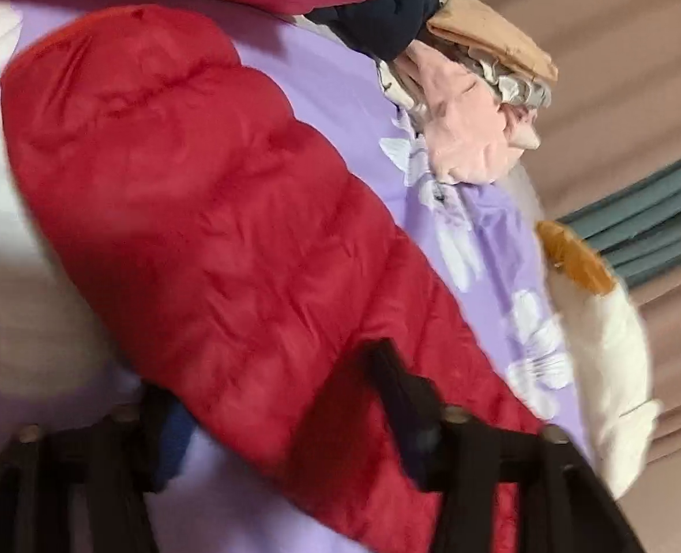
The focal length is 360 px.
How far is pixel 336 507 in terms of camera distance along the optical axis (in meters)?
0.104

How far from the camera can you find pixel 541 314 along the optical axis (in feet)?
1.571

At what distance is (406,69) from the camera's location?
0.392 metres

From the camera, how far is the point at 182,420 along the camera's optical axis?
0.084m

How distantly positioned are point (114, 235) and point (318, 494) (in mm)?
101

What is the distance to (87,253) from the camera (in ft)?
0.242

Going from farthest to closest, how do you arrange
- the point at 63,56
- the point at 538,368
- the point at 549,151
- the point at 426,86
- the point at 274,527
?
the point at 549,151, the point at 538,368, the point at 426,86, the point at 274,527, the point at 63,56

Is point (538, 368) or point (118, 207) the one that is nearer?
point (118, 207)

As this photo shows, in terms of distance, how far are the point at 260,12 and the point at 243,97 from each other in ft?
0.619

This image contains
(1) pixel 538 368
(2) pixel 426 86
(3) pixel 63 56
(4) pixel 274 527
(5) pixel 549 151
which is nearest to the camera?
(3) pixel 63 56

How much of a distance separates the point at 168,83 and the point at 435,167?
353 millimetres

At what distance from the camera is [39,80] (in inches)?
2.54

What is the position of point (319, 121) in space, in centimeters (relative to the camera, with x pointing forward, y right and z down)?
(22.4, -1.3, -10.5)

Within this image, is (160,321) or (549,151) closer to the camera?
(160,321)

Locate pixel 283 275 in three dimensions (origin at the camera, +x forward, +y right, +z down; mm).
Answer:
(111, -18, 0)

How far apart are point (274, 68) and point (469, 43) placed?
0.301m

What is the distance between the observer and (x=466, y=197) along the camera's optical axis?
0.469 metres

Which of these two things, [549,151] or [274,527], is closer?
[274,527]

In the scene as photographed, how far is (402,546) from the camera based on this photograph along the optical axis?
121mm

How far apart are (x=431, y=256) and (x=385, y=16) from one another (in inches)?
10.79

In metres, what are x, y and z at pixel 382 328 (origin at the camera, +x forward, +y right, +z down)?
(0.134, 0.016, 0.020)

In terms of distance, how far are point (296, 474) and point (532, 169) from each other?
1.315 m

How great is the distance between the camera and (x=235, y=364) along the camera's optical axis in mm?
89
